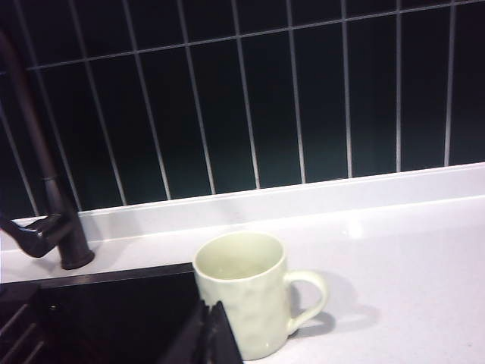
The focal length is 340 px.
you're the gripper. is the mug near (244,292) less than 20 in from your fingertips?
1) No
2) Yes
2
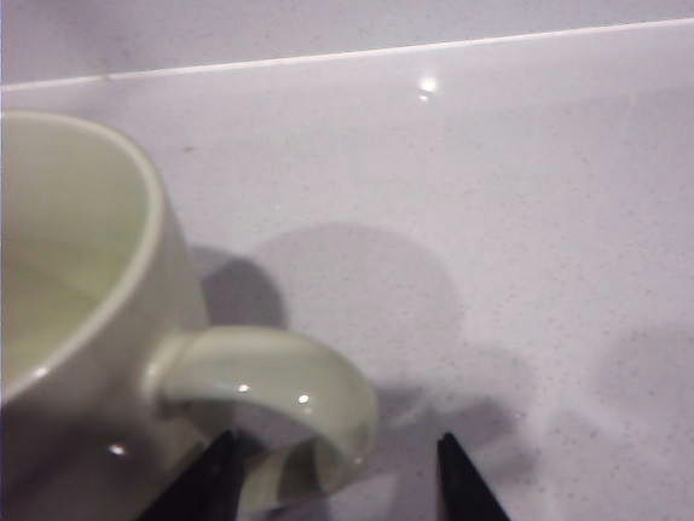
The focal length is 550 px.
you're the gripper. is the mug near (73,278) less than 2 in from your fingertips?
1) No
2) Yes
1
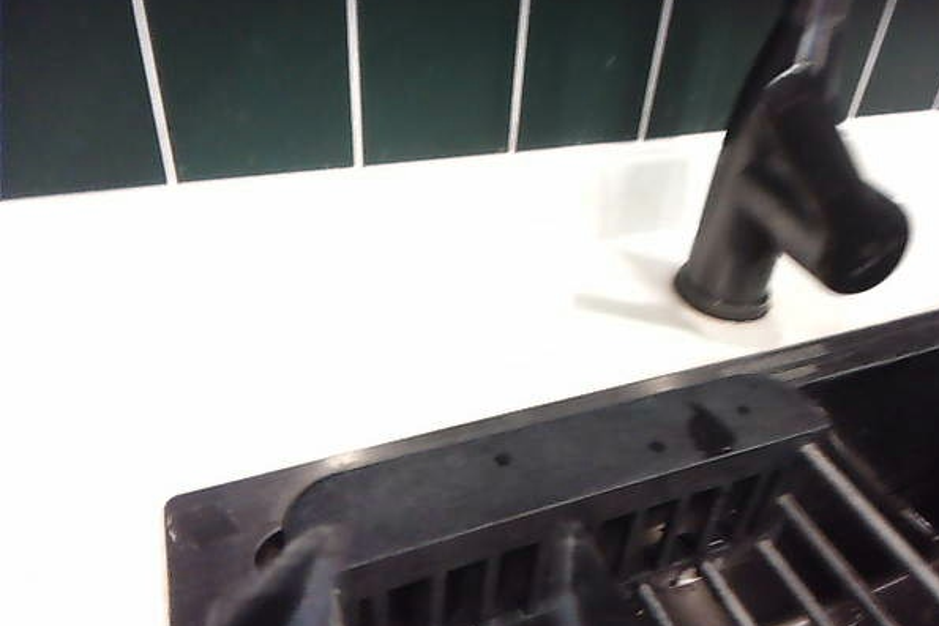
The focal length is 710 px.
you're the gripper. is the rack near (632,497) less than 3 in from your fingertips?
1) Yes
2) No
2
